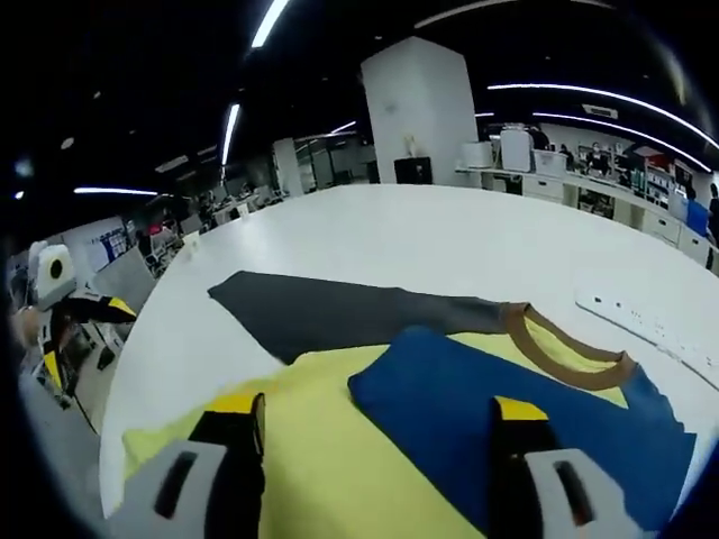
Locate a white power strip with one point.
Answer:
(652,331)

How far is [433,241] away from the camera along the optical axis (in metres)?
0.39

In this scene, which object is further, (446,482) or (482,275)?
(482,275)

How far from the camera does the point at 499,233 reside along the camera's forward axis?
0.40 m

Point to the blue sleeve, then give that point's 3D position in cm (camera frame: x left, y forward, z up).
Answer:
(436, 399), at (-4.2, 13.8, -7.3)

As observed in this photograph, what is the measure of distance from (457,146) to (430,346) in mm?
2840

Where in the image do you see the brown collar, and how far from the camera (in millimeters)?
(567, 350), 140 millimeters

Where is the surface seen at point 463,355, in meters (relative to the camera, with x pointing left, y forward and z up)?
(-0.069, 0.165, -0.052)

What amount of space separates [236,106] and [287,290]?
451.8cm

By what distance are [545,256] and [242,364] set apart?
16.57 inches

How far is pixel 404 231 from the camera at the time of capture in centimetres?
45.7

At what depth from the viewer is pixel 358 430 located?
12.8 centimetres

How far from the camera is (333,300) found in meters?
0.27

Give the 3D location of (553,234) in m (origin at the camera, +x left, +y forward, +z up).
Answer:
(-0.365, 0.365, 0.107)

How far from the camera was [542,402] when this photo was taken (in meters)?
0.11

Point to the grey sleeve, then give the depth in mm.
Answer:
(338,316), 243 mm

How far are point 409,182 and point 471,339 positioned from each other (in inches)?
96.39

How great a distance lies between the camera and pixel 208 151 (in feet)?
12.63

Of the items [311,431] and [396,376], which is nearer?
[311,431]

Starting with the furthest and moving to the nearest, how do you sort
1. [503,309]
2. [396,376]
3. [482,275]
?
[482,275] > [503,309] > [396,376]

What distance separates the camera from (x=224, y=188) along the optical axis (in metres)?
4.48
